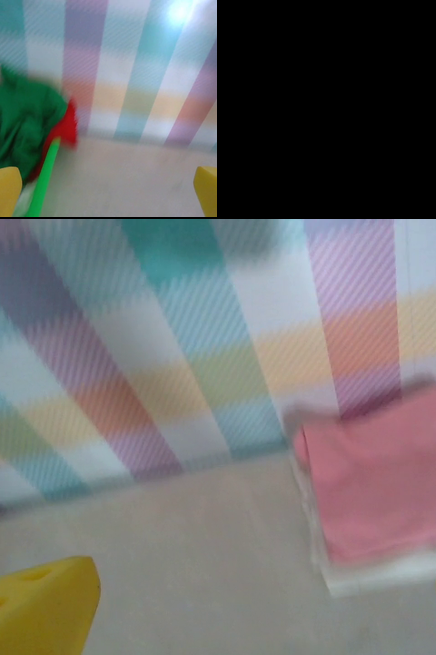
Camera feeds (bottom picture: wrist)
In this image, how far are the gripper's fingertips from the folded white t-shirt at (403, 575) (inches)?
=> 12.2 in.
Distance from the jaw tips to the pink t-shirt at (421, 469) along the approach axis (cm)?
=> 26.5 cm.
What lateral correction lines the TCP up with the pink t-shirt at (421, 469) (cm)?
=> 17.0 cm to the right.
